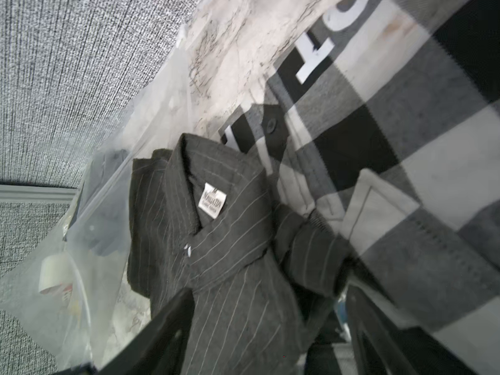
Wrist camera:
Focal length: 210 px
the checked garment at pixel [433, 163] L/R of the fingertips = Right
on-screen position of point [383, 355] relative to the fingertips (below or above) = Below
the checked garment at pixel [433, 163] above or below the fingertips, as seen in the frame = Above
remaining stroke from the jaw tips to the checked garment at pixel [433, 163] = 25 mm
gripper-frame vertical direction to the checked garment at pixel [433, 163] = Up
